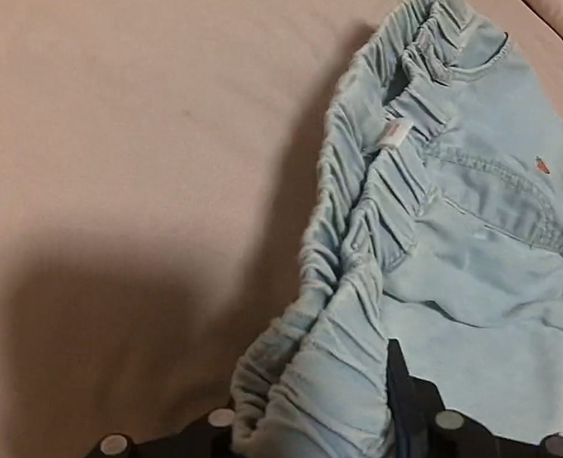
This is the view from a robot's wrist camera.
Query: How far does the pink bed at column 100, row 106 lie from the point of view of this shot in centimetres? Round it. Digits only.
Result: 12
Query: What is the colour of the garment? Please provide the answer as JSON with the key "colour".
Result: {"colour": "light blue"}
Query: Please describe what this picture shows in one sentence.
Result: A garment with a gathered elastic waistband lies on a fabric-covered surface, with dark gripper parts visible along the bottom edge.
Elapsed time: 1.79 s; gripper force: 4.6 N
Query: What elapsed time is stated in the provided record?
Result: The stated elapsed time is 1.79 s.
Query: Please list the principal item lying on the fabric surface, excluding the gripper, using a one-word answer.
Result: Garment
